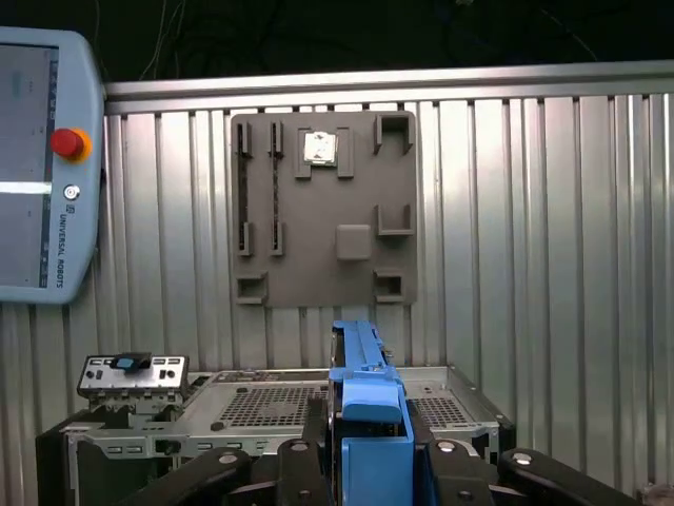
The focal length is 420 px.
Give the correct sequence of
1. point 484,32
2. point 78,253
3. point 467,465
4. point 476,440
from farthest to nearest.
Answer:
1. point 484,32
2. point 78,253
3. point 476,440
4. point 467,465

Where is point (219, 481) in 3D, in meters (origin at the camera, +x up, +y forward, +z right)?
(-0.052, 0.097, -0.028)

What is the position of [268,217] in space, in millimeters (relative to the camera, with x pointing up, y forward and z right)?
(45, 463, -77)

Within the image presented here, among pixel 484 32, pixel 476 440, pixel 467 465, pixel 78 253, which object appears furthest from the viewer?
pixel 484 32

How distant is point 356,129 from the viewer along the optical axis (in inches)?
18.32

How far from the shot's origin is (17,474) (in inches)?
19.19

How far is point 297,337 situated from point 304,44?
1.107m

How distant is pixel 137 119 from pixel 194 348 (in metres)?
0.271

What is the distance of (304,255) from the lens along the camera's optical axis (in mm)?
472

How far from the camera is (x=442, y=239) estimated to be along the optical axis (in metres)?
0.477

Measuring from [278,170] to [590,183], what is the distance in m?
0.355

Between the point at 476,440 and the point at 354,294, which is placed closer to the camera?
the point at 476,440

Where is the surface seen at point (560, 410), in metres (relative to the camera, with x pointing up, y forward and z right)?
(-0.176, 0.476, 0.258)

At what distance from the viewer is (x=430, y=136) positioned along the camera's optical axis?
0.472 meters

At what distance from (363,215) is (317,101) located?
0.140m

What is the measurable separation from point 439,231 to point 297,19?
3.616 ft

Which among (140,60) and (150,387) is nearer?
(150,387)

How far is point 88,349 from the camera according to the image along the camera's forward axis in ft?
1.589

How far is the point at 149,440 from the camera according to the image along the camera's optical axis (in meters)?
0.308

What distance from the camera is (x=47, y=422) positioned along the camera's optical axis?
19.16 inches

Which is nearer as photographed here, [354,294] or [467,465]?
[467,465]

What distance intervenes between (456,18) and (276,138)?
3.687 feet

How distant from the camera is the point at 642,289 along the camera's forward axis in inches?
18.61
